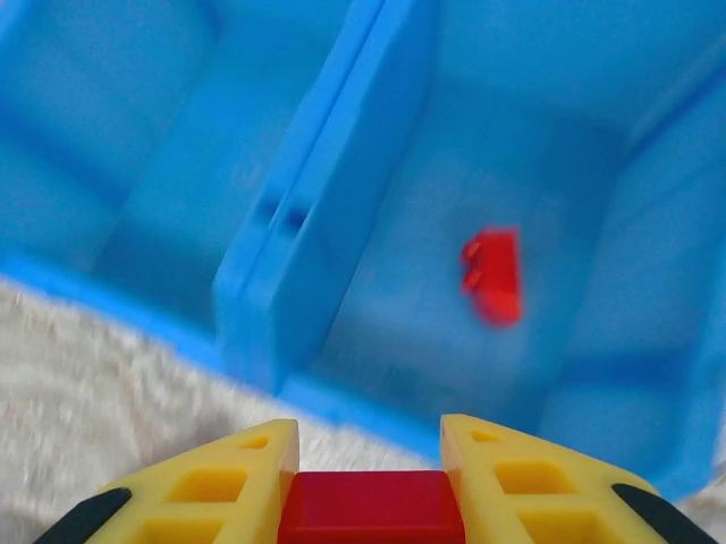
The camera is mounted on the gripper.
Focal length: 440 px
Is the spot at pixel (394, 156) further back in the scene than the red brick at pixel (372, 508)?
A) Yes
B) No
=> A) Yes
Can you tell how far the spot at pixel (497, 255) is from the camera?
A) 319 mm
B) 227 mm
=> B) 227 mm
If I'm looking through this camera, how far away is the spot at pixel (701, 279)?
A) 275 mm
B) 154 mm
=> B) 154 mm
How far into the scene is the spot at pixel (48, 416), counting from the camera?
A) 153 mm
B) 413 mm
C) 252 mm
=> C) 252 mm
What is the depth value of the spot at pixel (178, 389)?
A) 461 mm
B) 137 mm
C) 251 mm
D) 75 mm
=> C) 251 mm
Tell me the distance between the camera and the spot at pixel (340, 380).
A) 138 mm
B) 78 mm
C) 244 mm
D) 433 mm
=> C) 244 mm
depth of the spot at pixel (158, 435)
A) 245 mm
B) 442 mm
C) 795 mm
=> A) 245 mm
